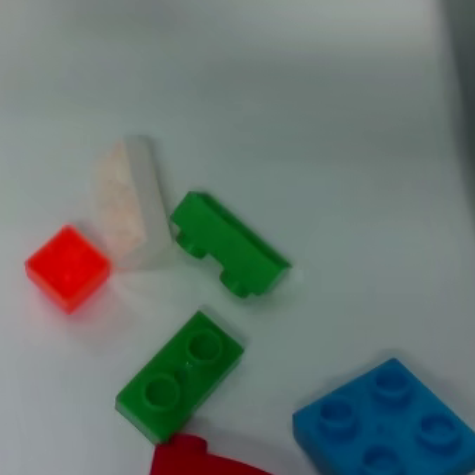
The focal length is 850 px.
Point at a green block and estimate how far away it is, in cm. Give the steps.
Position in the image: (180, 374)
Edge pixels: (135, 425), (225, 332)
Size in the image = sqrt((225 - 135)**2 + (425 - 332)**2) = 129 px
Real size ~ 3.3 cm
Depth = focal length * real size / size in the image = 850 * 3.3 / 129 = 21.7 cm
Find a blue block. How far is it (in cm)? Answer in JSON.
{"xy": [388, 441], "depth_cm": 19.9}
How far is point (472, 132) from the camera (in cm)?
23.7
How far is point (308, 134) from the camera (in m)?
0.250
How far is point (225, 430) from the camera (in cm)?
21.3
